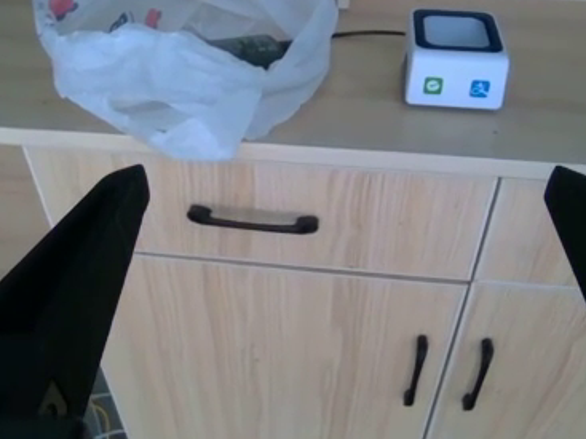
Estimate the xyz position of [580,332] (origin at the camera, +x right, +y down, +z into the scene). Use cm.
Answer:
(30.5, 12.0, 55.1)

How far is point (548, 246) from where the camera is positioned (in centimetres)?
48.5

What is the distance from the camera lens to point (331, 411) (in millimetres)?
702

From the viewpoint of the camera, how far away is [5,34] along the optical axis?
0.67 m

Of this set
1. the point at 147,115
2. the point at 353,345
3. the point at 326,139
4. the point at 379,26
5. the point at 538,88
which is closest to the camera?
the point at 147,115

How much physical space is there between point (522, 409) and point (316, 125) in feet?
1.46

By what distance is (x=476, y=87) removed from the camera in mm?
488

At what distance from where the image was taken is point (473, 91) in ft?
1.61

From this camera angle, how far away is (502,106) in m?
0.52

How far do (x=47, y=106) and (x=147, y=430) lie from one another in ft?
1.66

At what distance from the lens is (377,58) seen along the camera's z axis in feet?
1.99

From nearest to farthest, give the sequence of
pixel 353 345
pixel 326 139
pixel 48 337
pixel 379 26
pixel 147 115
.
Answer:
1. pixel 48 337
2. pixel 147 115
3. pixel 326 139
4. pixel 353 345
5. pixel 379 26

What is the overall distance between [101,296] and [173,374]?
0.63 meters

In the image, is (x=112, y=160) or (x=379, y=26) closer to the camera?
(x=112, y=160)

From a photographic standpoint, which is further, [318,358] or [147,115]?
[318,358]

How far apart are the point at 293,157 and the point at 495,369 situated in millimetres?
357

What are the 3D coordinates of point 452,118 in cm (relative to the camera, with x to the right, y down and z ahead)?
(15.2, -9.4, 49.3)

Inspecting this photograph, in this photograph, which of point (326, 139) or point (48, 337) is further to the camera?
point (326, 139)

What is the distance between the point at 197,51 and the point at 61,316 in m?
0.37

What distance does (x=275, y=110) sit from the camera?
0.46 metres

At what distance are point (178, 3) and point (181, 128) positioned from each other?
0.30 metres

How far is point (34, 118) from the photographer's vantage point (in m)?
0.50

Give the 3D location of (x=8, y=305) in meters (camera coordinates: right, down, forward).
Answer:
(-0.044, 0.014, 0.085)
